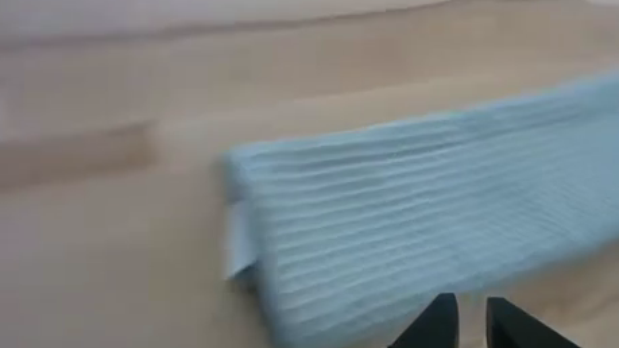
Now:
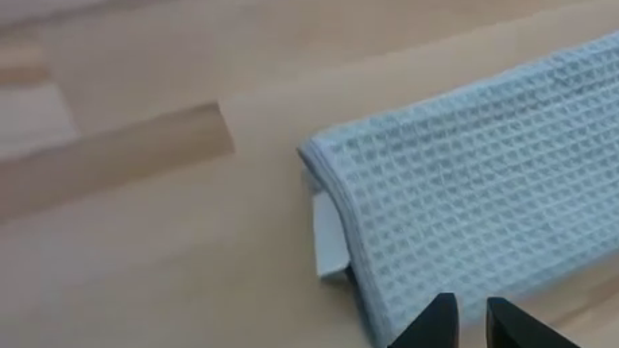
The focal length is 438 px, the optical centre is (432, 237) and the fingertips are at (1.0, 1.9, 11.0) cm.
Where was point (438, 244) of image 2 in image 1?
[344, 254]
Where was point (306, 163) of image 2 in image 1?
[222, 172]
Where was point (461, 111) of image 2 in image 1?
[374, 142]
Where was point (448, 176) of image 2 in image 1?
[358, 195]
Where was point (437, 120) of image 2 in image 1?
[351, 148]
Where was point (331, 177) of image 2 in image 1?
[243, 183]
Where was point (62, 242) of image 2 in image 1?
out of view
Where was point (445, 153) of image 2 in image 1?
[357, 175]
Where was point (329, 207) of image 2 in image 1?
[242, 215]
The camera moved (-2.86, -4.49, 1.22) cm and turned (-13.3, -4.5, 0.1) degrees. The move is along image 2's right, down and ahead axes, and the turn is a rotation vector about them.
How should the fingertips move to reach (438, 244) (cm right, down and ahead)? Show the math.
Same point in image 1: (344, 254)
Lens distortion: small
With the camera's turn undone = (344, 254) rotated by (13.3, 4.5, -0.1) degrees = (378, 152)
Disparity in y = 152 - 244 = -92 px
Pixels from centre = 152 - 237 = -85 px
Depth = (focal length * move down - pixels from centre * move ahead) / disparity = (438 * (-4.49) - (-85) * 1.22) / (-92) = (-1966.62 - (-103.7)) / (-92) = -1862.92 / (-92) = 20.2 cm
Right of the camera = (x - centre x) * depth / focal length = (438 - 432) * 20.2 / 438 = 0.3 cm
Down from the camera = (y - centre y) * depth / focal length = (244 - 237) * 20.2 / 438 = 0.3 cm
Offset = (right, down, depth) - fingertips = (0.3, 0.3, 20.2) - (1.0, 1.9, 11.0) = (-0.7, -1.6, 9.2) cm
Between the fingers? no
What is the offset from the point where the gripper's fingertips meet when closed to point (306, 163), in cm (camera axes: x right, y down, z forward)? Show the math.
Same point in image 1: (222, 172)
Lens distortion: small
With the camera's turn undone = (222, 172) rotated by (13.3, 4.5, -0.1) degrees = (251, 67)
Disparity in y = 67 - 163 = -96 px
Pixels from centre = 67 - 237 = -170 px
Depth = (focal length * move down - pixels from centre * move ahead) / disparity = (438 * (-4.49) - (-170) * 1.22) / (-96) = (-1966.62 - (-207.4)) / (-96) = -1759.22 / (-96) = 18.3 cm
Right of the camera = (x - centre x) * depth / focal length = (306 - 432) * 18.3 / 438 = -5.3 cm
Down from the camera = (y - centre y) * depth / focal length = (163 - 237) * 18.3 / 438 = -3.1 cm
Offset = (right, down, depth) - fingertips = (-5.3, -3.1, 18.3) - (1.0, 1.9, 11.0) = (-6.3, -5.0, 7.3) cm
Between the fingers? no
